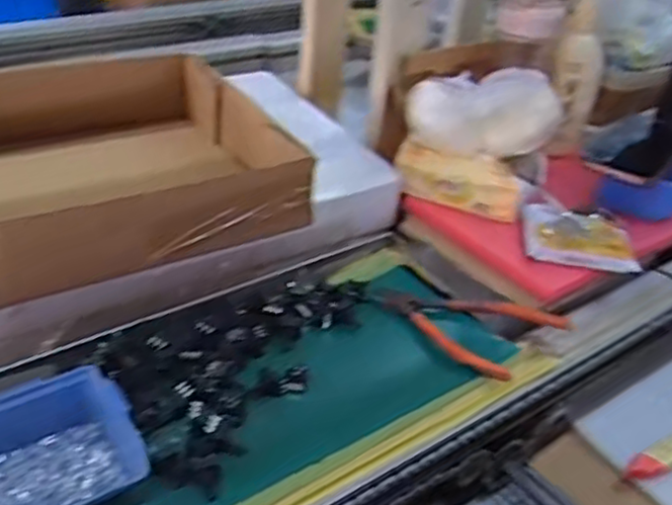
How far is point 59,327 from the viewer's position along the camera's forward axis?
595 mm

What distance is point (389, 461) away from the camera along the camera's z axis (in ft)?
1.600

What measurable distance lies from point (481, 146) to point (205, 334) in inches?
13.77

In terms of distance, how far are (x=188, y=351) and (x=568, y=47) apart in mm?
579

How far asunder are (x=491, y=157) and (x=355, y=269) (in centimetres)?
20.2

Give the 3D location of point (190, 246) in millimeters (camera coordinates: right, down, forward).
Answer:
(-117, -5, 578)

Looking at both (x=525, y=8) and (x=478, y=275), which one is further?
(x=525, y=8)

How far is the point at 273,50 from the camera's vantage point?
1.207m

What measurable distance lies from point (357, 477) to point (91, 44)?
1101 millimetres

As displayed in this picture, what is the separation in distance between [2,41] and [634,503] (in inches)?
48.50

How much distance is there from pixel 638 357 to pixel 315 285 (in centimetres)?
32.0

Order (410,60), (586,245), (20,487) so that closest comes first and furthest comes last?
(20,487)
(586,245)
(410,60)

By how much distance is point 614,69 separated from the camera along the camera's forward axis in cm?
90.1

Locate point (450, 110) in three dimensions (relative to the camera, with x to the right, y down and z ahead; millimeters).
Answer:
(116, -143, 729)

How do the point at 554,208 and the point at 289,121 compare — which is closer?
the point at 554,208

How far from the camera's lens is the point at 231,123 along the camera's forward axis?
702mm

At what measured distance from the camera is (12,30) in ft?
4.189

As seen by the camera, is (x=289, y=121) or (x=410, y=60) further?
(x=289, y=121)

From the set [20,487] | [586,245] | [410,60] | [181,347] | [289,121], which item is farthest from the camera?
[289,121]

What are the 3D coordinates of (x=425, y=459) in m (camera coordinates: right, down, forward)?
(0.064, 0.147, 0.506)

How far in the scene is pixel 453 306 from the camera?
2.081ft

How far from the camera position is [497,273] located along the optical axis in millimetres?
670

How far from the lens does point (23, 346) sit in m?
0.581
